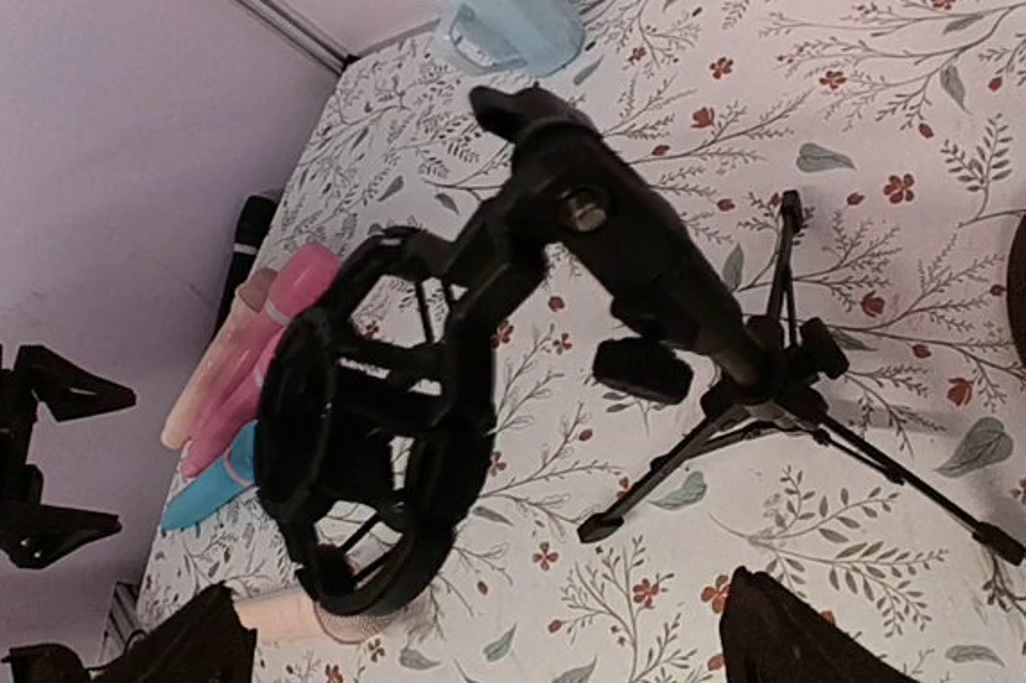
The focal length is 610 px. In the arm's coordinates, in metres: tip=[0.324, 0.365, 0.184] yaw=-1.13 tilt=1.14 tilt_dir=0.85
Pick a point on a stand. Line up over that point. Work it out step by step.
Stand: pixel (788, 406)
Where the gripper would land: (775, 602)
Offset right in the image ≈ 0.034 m
Offset up in the image ≈ 0.059 m
Image right, in the arm's axes = (cos(yaw), sin(yaw)) = (cos(-1.13), sin(-1.13)) = (0.427, -0.904)
Image up, in the arm's axes = (-sin(yaw), cos(yaw)) = (0.904, 0.427)
Move = offset right × image right + offset up × image up = 0.034 × (0.427, -0.904) + 0.059 × (0.904, 0.427) = (0.068, -0.006) m
Target = tip + move = (0.324, 0.365) + (0.068, -0.006) = (0.392, 0.359) m
Length of the move = √(0.068² + (-0.006)²) = 0.068 m
Lined up already (within 0.02 m)? 0.068 ≥ 0.02, so no
